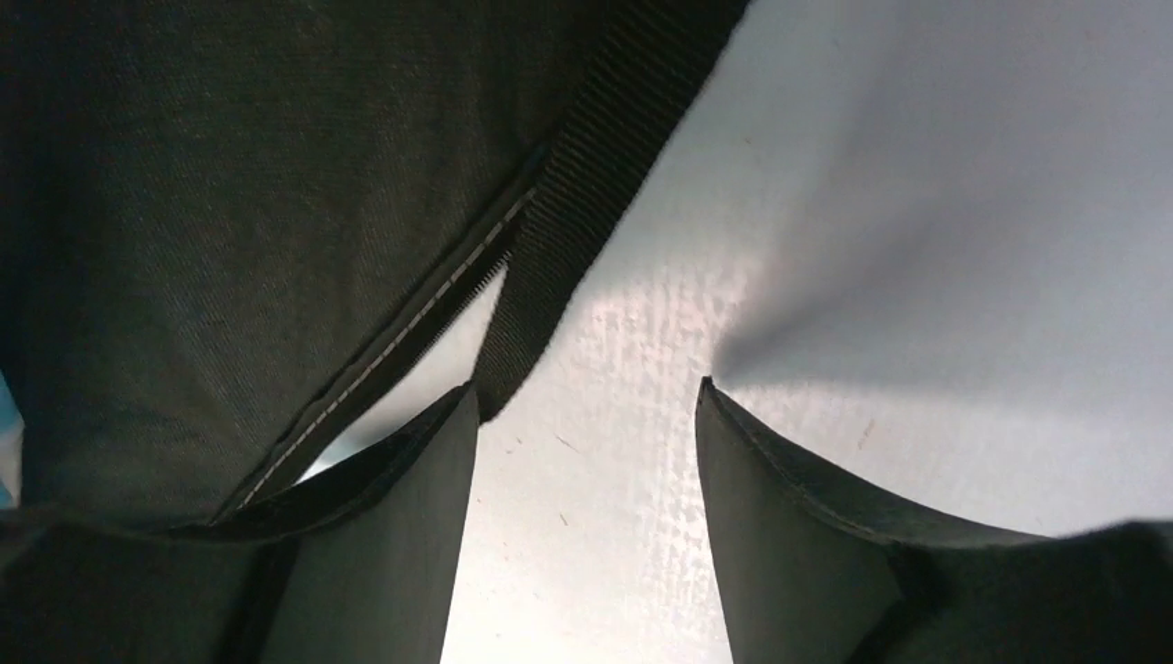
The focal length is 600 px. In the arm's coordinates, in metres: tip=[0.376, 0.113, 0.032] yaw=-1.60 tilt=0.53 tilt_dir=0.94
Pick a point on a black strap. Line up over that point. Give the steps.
Black strap: pixel (666, 35)
Spot straight below the gripper: (616, 357)
Error right in the image ≈ 0.010 m
Error up in the image ≈ 0.082 m
Image right, in the arm's axes = (cos(yaw), sin(yaw)) = (cos(-1.60), sin(-1.60)) = (-0.029, -1.000)
Image up, in the arm's axes = (-sin(yaw), cos(yaw)) = (1.000, -0.029)
Move = error right × image right + error up × image up = 0.010 × (-0.029, -1.000) + 0.082 × (1.000, -0.029) = (0.082, -0.012) m
New position = tip + move = (0.376, 0.113) + (0.082, -0.012) = (0.458, 0.101) m
Length of the move = √(0.082² + (-0.012)²) = 0.083 m
Already lined up (within 0.02 m)? 0.083 ≥ 0.02, so no
